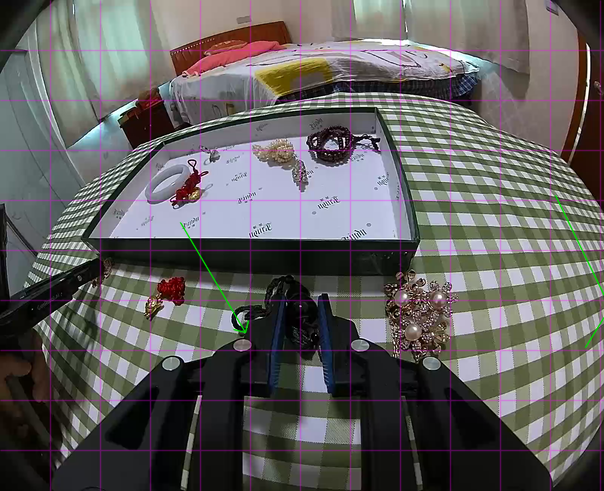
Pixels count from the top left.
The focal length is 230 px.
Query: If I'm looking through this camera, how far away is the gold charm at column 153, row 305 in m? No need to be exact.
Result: 0.15
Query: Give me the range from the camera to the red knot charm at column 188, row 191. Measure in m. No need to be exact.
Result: 0.23
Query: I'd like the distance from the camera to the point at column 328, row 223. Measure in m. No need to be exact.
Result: 0.18
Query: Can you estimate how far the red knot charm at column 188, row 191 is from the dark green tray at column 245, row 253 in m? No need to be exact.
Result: 0.14
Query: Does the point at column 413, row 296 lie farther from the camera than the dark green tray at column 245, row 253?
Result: No.
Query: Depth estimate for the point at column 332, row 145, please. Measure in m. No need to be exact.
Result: 0.25
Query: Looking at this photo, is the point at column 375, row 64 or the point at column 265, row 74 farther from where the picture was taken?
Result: point at column 375, row 64
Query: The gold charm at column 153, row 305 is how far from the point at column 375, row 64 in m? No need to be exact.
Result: 0.86
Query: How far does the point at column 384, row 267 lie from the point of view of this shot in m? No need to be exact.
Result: 0.13
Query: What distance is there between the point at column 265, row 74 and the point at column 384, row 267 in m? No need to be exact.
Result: 0.56
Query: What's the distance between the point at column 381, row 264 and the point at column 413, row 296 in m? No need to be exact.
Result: 0.03
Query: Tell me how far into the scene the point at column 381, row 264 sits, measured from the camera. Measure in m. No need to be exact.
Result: 0.13
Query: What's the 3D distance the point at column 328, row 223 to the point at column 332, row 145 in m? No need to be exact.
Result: 0.13
